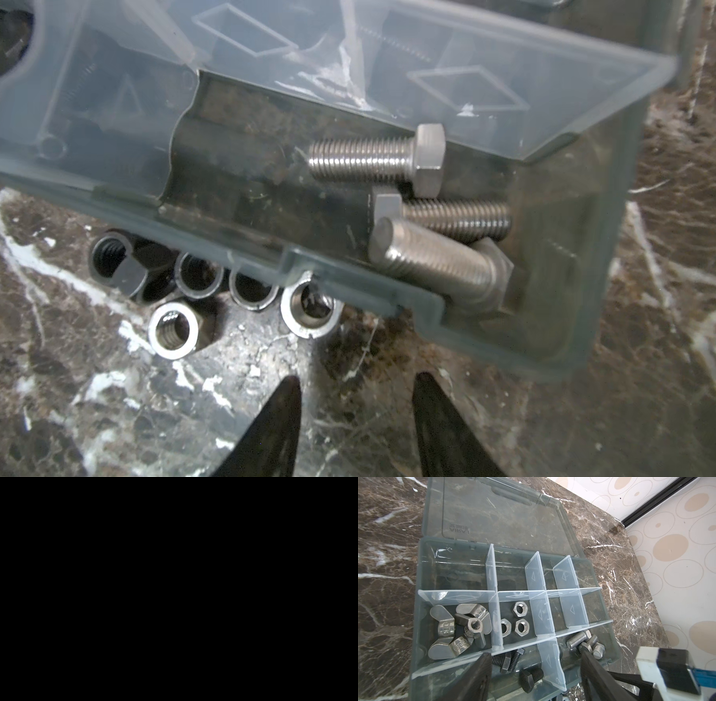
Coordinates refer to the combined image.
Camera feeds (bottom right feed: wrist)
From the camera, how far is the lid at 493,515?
25.6 cm
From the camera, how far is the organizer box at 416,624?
11.7 cm
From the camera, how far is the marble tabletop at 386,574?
15.3 cm
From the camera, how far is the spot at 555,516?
35.9 cm
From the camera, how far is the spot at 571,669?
22.4 cm
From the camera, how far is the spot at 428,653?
13.4 cm
